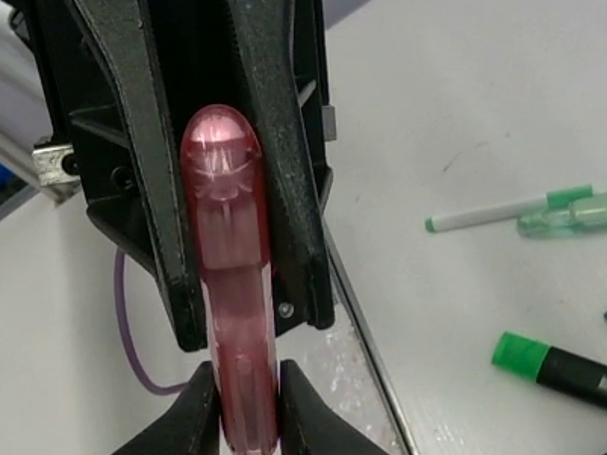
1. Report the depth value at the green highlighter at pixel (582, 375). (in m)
It's 0.377 m away.
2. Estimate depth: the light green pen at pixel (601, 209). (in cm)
I'd estimate 43.6 cm.
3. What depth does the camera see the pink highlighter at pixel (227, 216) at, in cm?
I'd estimate 8.9 cm.
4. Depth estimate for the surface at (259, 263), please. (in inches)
Around 3.7 in.
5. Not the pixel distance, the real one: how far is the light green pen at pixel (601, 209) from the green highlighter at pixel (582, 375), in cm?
~12.6 cm
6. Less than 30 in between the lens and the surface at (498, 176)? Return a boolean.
True
